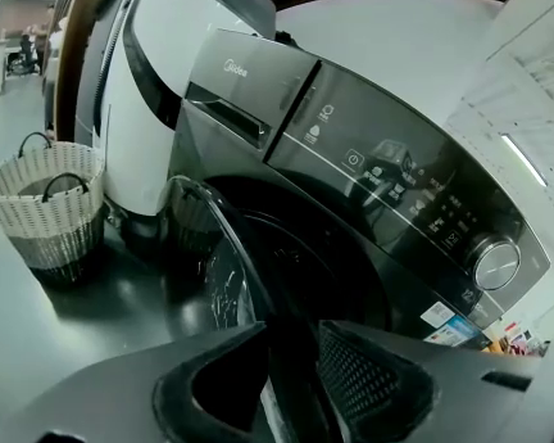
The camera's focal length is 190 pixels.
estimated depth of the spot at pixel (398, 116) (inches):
6
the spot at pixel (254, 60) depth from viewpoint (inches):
8
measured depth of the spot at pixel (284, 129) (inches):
8
